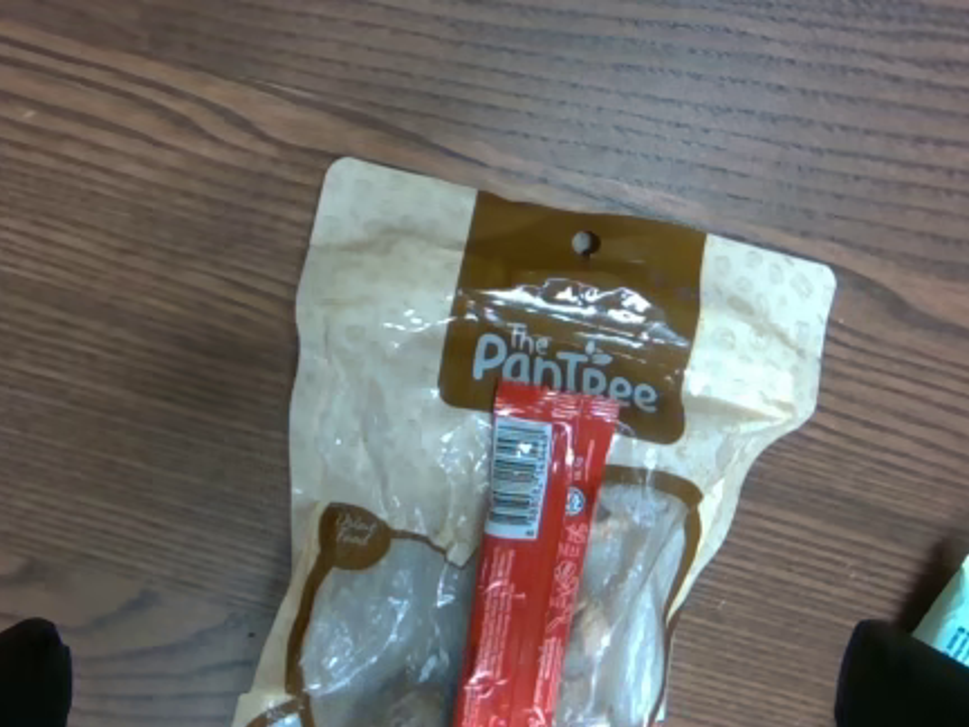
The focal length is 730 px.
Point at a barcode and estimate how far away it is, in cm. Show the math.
Pixel: (521, 436)
Edges: (512, 536), (524, 420)
Span in pixels = √((524 - 512)² + (536 - 420)²) = 117 px
Real span ≈ 3.2 cm
Distance = focal length · real span / span in pixels = 730 · 3.2 / 117 = 20.0 cm
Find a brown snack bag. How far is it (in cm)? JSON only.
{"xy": [472, 288], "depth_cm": 20.2}
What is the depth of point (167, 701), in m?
0.250
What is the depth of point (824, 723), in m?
0.250
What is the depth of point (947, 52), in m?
0.206
